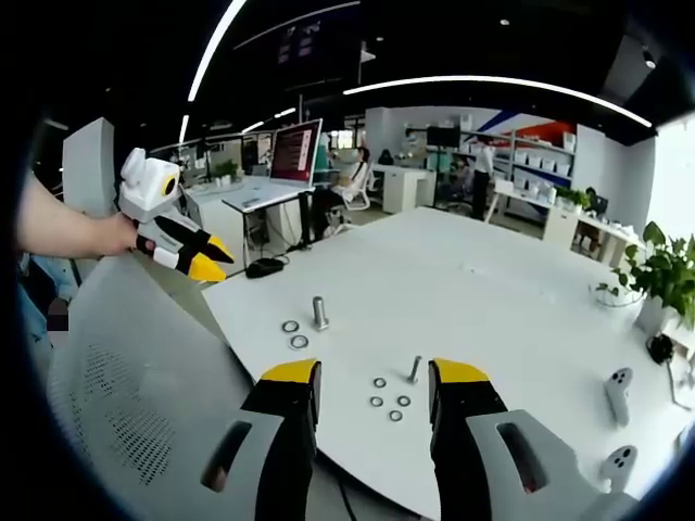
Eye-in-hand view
Input: Please tell me whether point (368, 144) or point (392, 227) is farther from the camera.
Output: Between point (368, 144) and point (392, 227), the greater distance from the camera belongs to point (368, 144).
Input: For my depth test, please say which of point (346, 192) and point (519, 124) is the farther object.
Output: Of the two, point (346, 192) and point (519, 124), the farther is point (519, 124).
Input: distance camera point (310, 388)
Output: Looking through the camera, point (310, 388) is about 0.08 m away.
